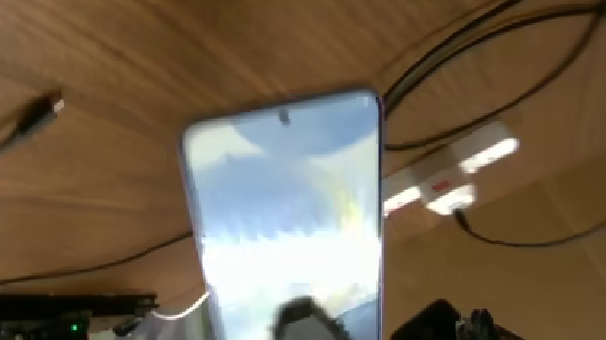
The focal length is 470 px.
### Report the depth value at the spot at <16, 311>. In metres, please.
About 0.452 m

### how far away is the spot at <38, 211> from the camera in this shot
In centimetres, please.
About 31.9 cm

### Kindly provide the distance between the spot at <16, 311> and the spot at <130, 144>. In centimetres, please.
About 29.5 cm

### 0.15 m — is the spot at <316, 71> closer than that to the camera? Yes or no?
No

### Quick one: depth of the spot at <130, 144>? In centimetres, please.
About 29.0 cm

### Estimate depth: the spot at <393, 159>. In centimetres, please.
About 49.5 cm

